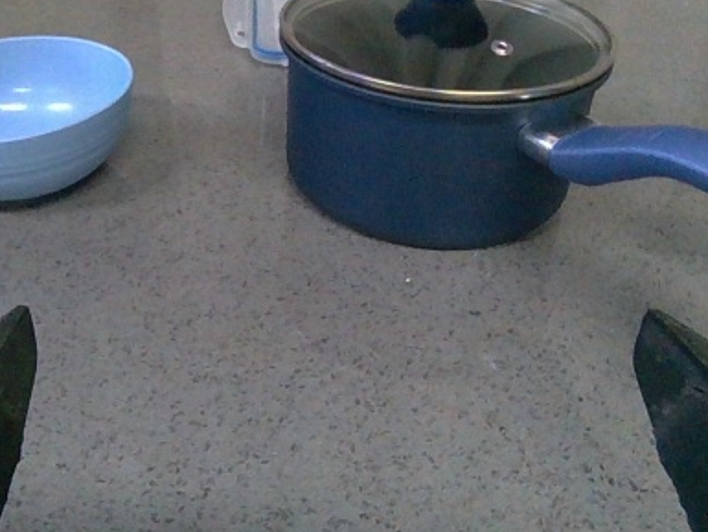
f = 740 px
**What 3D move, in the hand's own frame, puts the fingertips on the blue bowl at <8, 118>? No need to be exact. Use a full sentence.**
Using the gripper's own axes, the move from the fingertips to the blue bowl at <8, 118> is 17 cm to the left, 13 cm down and 33 cm forward.

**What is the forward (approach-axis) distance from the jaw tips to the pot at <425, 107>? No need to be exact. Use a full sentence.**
Only counting the approach direction, the pot at <425, 107> is forward of the fingertip plane by 21 cm.

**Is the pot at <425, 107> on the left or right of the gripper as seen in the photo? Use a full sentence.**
In this image, the pot at <425, 107> sits on the gripper's right.

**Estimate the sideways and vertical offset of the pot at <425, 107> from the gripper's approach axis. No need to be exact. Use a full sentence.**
The sideways and vertical offset from the gripper's axis to the pot at <425, 107> is 6 cm to the right and 7 cm down.

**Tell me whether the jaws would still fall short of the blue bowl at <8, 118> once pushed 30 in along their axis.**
No.

